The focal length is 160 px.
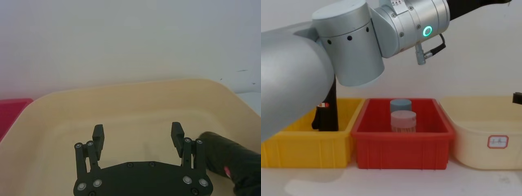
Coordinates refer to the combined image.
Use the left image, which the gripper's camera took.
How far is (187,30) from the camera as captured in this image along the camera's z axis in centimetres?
27.6

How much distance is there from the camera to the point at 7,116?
29.9cm

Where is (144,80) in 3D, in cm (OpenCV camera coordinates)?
(2.8, -3.7, 34.4)

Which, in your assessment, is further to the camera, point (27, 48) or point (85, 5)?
point (27, 48)

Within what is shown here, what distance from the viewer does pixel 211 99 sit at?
0.31 metres

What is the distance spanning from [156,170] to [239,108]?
233 millimetres

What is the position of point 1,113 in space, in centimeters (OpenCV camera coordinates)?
(-23.9, 2.8, 29.4)

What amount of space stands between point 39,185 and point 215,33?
37.6 centimetres

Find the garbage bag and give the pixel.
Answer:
(230, 160)

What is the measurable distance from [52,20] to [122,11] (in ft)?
0.38

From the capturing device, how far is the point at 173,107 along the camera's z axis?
33.7 centimetres

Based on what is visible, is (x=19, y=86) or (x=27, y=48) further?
(x=19, y=86)

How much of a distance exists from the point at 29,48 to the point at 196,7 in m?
0.29

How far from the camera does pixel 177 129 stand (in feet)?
0.53

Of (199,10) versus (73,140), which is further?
(73,140)

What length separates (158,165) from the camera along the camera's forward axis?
11.4 cm

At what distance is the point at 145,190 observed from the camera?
0.318 ft

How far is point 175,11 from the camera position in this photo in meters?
0.26
